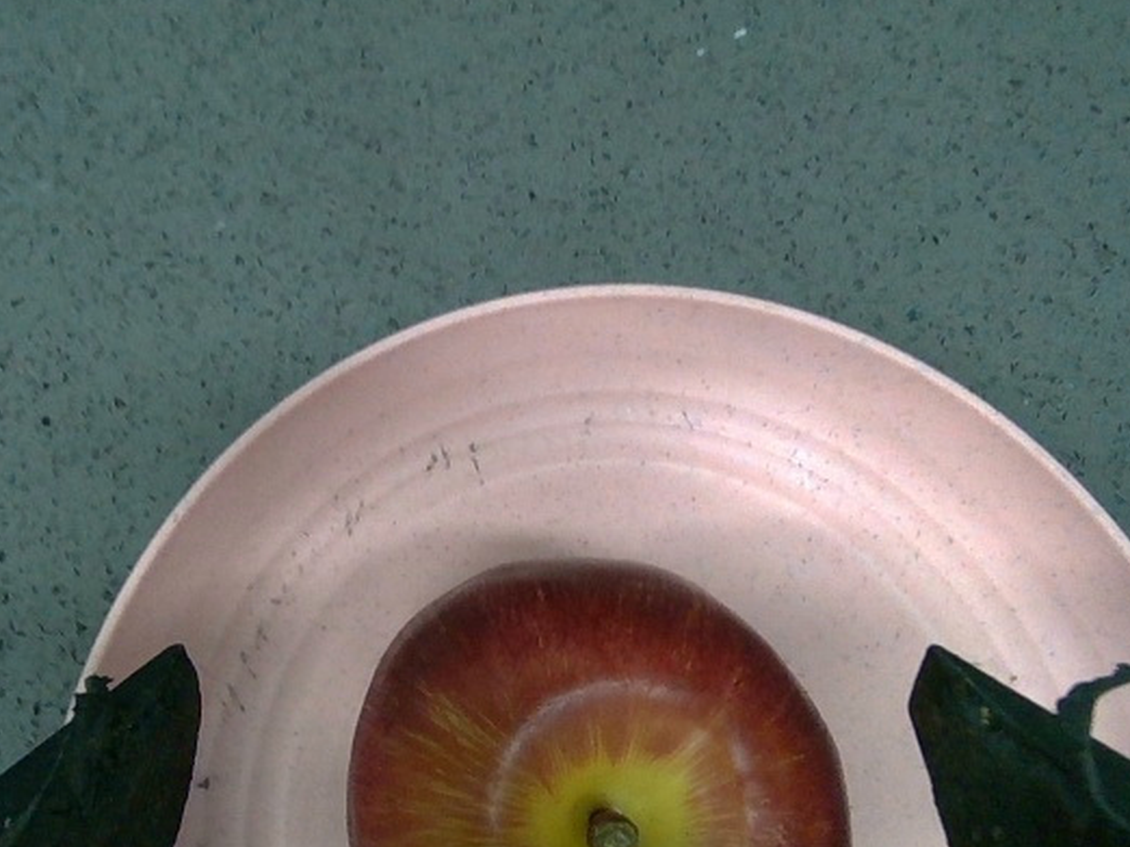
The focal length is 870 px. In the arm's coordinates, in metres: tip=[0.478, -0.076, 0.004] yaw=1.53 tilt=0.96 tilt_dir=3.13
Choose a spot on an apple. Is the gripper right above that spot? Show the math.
Apple: pixel (598, 800)
Spot straight below the gripper: (546, 702)
Gap right in the image ≈ 0.006 m
Gap up in the image ≈ -0.012 m
Image right, in the arm's axes = (cos(yaw), sin(yaw)) = (cos(1.53), sin(1.53)) = (0.041, 0.999)
Image up, in the arm's axes = (-sin(yaw), cos(yaw)) = (-0.999, 0.041)
Move = gap right × image right + gap up × image up = 0.006 × (0.041, 0.999) + (-0.012) × (-0.999, 0.041) = (0.012, 0.006) m
Goal = tip + move = (0.478, -0.076) + (0.012, 0.006) = (0.490, -0.070) m
Distance to move = √(0.012² + 0.006²) = 0.013 m
Lined up (within 0.02 m)? 0.013 < 0.02, so yes
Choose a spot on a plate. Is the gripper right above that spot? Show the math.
Plate: pixel (641, 442)
Spot straight below the gripper: (546, 702)
Gap right in the image ≈ 0.027 m
Gap up in the image ≈ 0.072 m
Image right, in the arm's axes = (cos(yaw), sin(yaw)) = (cos(1.53), sin(1.53)) = (0.041, 0.999)
Image up, in the arm's axes = (-sin(yaw), cos(yaw)) = (-0.999, 0.041)
Move = gap right × image right + gap up × image up = 0.027 × (0.041, 0.999) + 0.072 × (-0.999, 0.041) = (-0.071, 0.030) m
Goal = tip + move = (0.478, -0.076) + (-0.071, 0.030) = (0.407, -0.046) m
Distance to move = √((-0.071)² + 0.030²) = 0.077 m
Lined up (within 0.02 m)? 0.077 ≥ 0.02, so no
